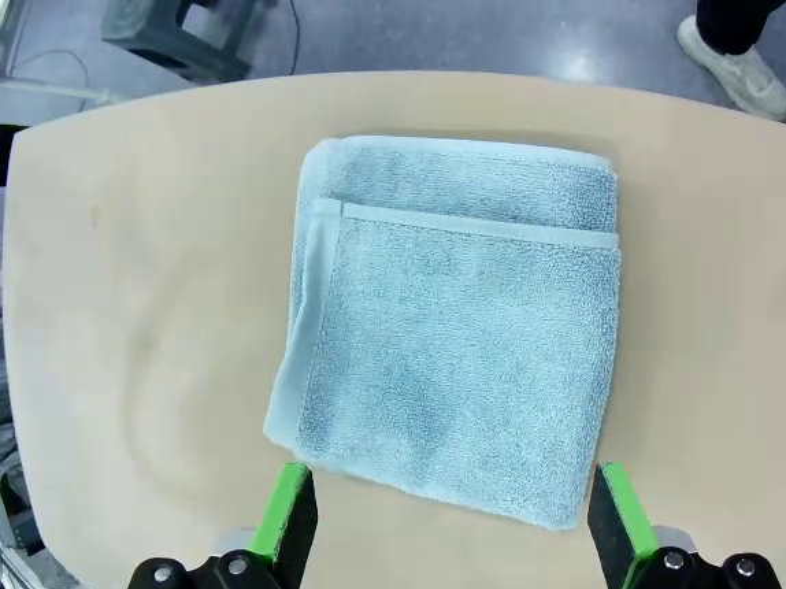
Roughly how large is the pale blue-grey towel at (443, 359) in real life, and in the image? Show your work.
Actual size ≈ 19.4 cm
Edges: (425, 496), (474, 142)
Size in pixels = √((474 - 425)² + (496 - 142)²) = 357 px
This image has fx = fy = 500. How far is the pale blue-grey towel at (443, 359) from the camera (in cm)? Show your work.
Depth = focal length · actual size / size in pixels = 500 · 19.4 / 357 = 27.2 cm
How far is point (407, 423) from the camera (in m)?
0.28
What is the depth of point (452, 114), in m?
0.25
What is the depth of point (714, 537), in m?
0.24
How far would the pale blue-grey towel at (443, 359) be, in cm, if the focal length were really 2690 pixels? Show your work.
Depth = focal length · actual size / size in pixels = 2690 · 19.4 / 357 = 146.2 cm
